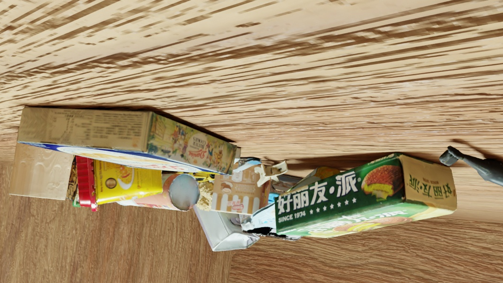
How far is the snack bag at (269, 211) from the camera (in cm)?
75.1
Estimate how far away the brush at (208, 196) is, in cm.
93.9
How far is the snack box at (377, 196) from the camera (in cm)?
60.6
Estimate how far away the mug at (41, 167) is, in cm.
70.3
